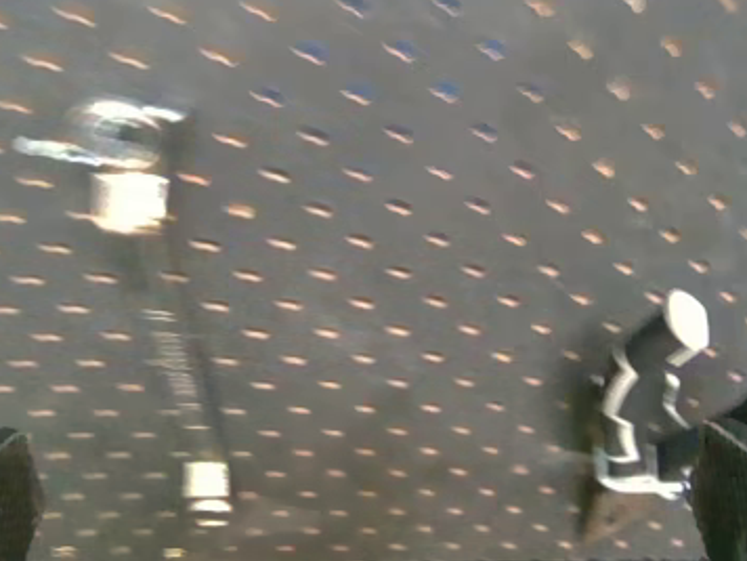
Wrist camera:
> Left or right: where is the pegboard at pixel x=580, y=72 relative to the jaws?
Right!
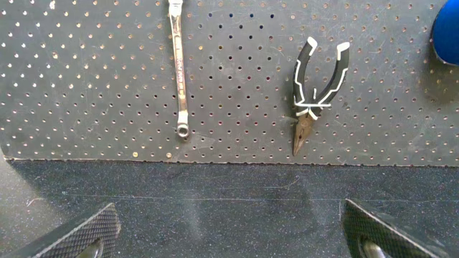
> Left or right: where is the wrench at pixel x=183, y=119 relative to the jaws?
Left!
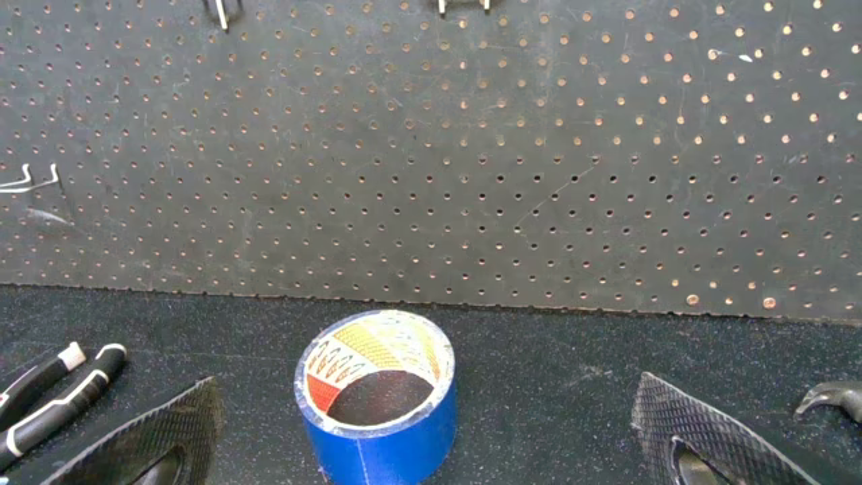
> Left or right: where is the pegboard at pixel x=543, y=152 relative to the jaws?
Right!
